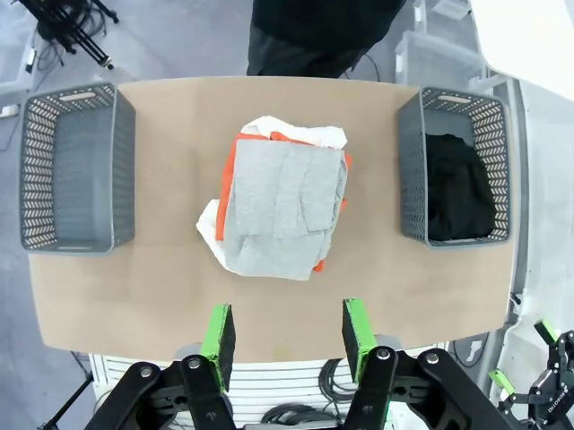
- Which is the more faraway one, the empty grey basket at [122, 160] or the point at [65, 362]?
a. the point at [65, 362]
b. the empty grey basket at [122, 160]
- a. the point at [65, 362]
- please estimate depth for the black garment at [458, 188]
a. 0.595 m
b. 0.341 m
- a. 0.595 m
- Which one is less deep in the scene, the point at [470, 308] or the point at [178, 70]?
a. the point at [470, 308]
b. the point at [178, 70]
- a. the point at [470, 308]
